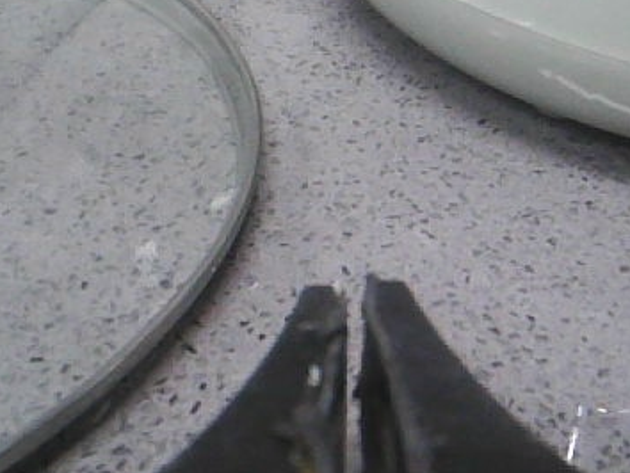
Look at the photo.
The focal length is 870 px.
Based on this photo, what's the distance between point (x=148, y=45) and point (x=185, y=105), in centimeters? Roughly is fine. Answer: They're about 3 centimeters apart.
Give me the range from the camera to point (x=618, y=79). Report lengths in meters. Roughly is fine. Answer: Roughly 0.20 meters from the viewpoint.
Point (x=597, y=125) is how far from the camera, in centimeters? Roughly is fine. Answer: Point (x=597, y=125) sits about 22 centimeters away.
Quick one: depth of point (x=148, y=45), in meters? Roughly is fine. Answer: The depth is 0.26 meters.
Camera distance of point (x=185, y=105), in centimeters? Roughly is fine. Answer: Approximately 24 centimeters.
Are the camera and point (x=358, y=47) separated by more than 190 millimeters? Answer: yes
